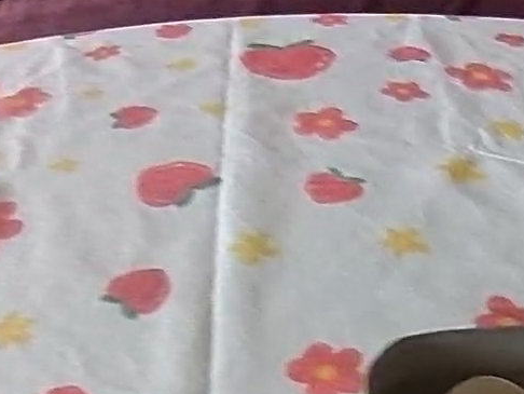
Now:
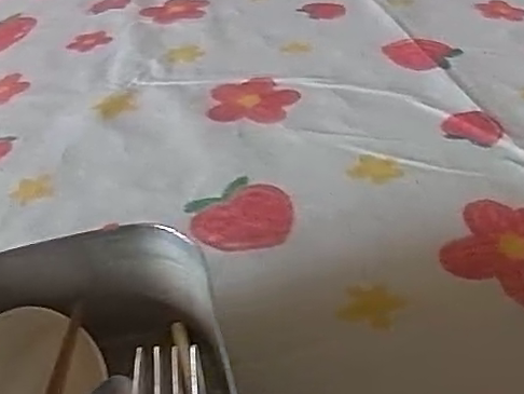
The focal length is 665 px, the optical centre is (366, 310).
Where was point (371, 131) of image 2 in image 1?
out of view
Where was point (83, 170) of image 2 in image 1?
[451, 233]
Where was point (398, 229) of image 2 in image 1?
out of view
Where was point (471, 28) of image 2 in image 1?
out of view
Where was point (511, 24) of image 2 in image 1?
out of view
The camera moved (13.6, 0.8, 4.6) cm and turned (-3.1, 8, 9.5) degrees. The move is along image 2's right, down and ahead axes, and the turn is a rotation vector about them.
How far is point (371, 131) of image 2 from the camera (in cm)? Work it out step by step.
Match in image 1: out of view, so can't triangulate
Depth ≈ 35.3 cm
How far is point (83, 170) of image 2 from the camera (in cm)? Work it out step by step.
Match in image 1: (451, 233)
Lens distortion: too large to triangulate
Depth ≈ 32.4 cm
